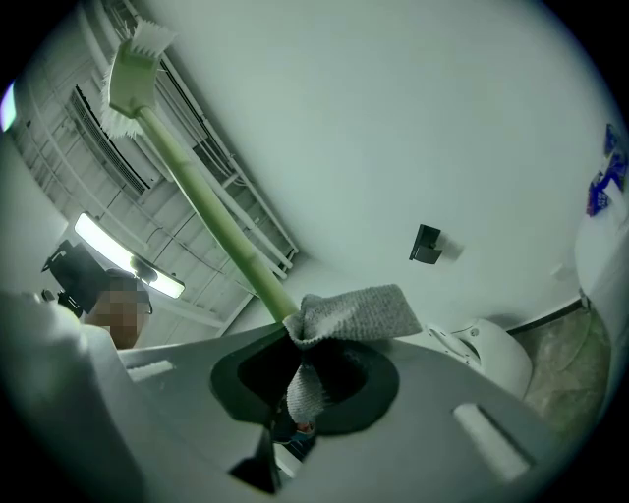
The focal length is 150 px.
The point at (x=389, y=202) and the point at (x=184, y=209): distance?
1: 19.2 meters 2: 8.8 meters 3: 4.0 meters 4: 1.8 meters
Answer:
4
Could you estimate how far the point at (x=392, y=165) is from the camera?
1: 1.0 meters 2: 0.2 meters 3: 0.5 meters 4: 0.1 meters
Answer:
3
Is the point at (x=184, y=209) more in the foreground than the point at (x=388, y=228)?
1: Yes 2: No
Answer:
2
Please report the distance between the lens and the point at (x=224, y=281).
1: 5.4 meters 2: 3.1 meters 3: 1.9 meters 4: 1.1 meters
Answer:
3
Now find how far the point at (x=224, y=281) is from the point at (x=388, y=228).
1: 2.1 meters 2: 1.1 meters
Answer:
1
